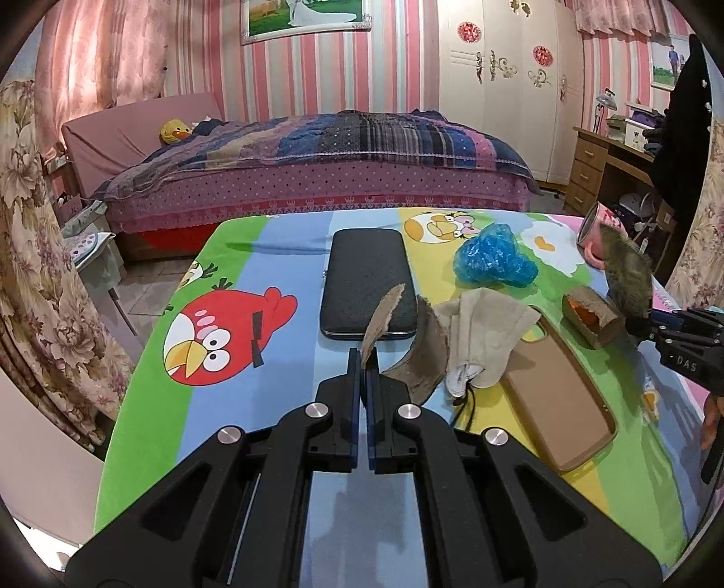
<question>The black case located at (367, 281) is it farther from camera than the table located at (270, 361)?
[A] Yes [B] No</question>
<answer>A</answer>
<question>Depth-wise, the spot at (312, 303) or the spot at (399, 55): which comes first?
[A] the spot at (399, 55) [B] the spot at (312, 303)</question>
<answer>B</answer>
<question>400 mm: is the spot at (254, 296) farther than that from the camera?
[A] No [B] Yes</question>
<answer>A</answer>
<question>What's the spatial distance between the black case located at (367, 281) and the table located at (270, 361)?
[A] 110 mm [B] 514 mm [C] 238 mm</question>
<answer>A</answer>
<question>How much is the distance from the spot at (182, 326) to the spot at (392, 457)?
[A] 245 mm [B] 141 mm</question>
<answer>A</answer>
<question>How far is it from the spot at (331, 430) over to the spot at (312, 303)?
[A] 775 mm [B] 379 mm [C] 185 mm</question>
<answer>C</answer>
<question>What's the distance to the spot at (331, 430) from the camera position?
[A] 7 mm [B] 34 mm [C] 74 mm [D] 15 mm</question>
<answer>C</answer>
